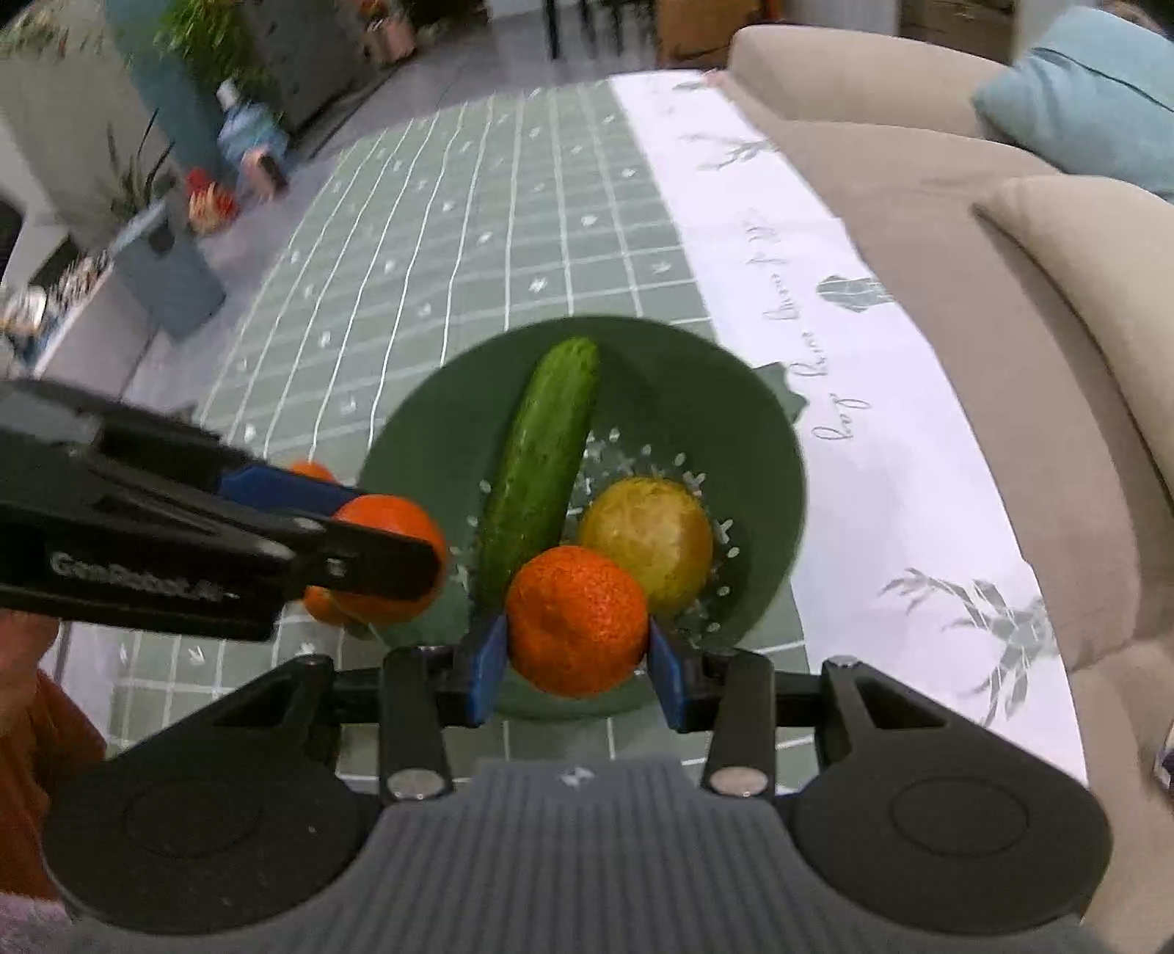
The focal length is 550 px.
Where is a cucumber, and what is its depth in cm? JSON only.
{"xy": [523, 518], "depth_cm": 25.1}
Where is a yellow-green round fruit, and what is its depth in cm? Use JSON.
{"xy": [646, 525], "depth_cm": 22.6}
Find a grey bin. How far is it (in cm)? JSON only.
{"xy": [156, 260], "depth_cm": 109.1}
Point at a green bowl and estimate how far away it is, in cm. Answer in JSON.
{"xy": [682, 409], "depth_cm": 27.9}
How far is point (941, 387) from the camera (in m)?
0.305
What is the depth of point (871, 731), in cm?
6.3
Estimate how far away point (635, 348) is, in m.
0.271
